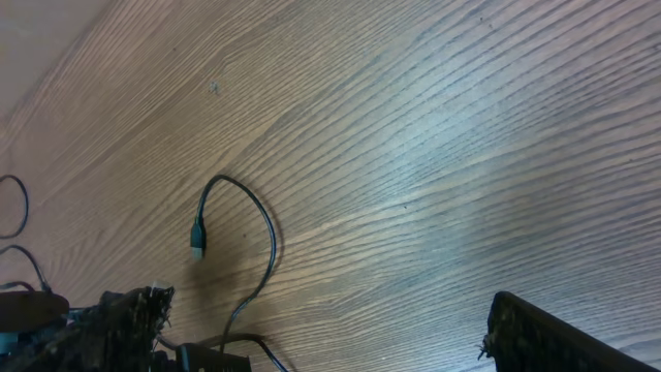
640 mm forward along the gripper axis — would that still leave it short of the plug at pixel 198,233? No
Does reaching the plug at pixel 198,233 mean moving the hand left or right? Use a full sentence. From the hand's current position, the plug at pixel 198,233 is to the left.
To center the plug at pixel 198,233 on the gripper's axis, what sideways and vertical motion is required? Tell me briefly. Move 156 mm left and 147 mm down.
